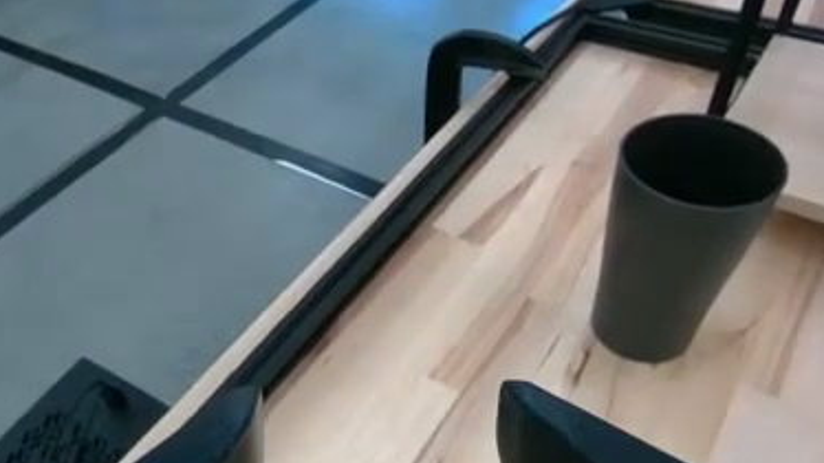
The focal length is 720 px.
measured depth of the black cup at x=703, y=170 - 39.1 centimeters
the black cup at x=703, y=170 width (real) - 6.9 centimeters
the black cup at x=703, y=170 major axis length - 14.2 centimeters
